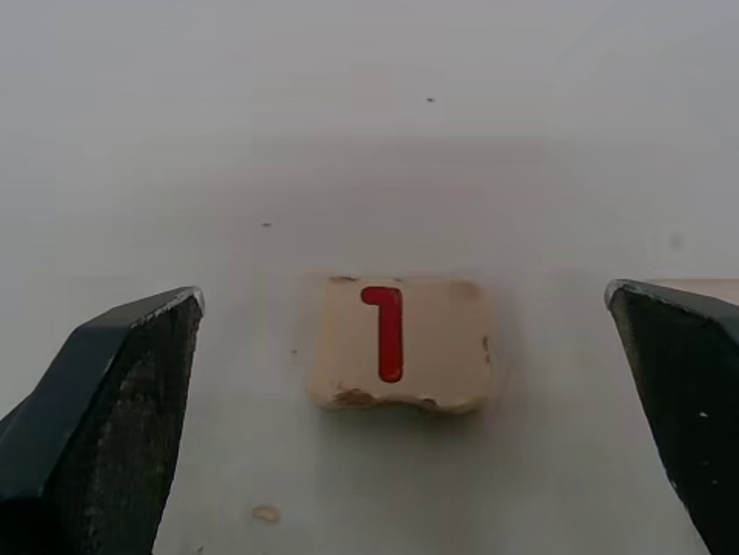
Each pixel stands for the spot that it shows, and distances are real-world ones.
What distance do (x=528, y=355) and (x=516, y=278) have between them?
0.059 feet

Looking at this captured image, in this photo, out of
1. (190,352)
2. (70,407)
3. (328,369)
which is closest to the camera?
(70,407)

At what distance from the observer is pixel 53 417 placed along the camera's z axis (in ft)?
0.20

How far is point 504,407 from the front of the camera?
115mm

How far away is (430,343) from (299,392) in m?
0.03

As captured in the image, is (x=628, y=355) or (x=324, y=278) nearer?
(x=628, y=355)

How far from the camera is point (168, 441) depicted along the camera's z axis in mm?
84

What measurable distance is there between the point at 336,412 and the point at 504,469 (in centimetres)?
3.2

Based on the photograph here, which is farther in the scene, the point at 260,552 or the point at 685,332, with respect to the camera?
the point at 260,552

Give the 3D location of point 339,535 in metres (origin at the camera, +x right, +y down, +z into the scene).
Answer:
(-0.005, 0.044, 0.105)

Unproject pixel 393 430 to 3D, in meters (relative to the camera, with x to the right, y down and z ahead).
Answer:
(0.004, 0.028, 0.114)

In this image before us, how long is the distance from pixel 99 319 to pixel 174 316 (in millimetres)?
13

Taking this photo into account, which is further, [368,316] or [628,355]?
[368,316]

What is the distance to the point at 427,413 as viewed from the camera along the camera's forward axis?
0.378ft

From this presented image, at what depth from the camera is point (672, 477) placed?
85mm

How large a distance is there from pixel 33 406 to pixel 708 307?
8.2 cm

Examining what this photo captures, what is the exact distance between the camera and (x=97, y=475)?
0.205 ft

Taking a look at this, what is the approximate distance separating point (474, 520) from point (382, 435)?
0.84 inches

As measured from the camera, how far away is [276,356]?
12.0 cm

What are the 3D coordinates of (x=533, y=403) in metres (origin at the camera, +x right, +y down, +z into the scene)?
(0.030, 0.023, 0.114)

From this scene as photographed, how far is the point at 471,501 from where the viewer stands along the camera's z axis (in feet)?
0.35

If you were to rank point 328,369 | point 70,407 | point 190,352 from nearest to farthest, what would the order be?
point 70,407 < point 190,352 < point 328,369

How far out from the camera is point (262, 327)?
123 millimetres
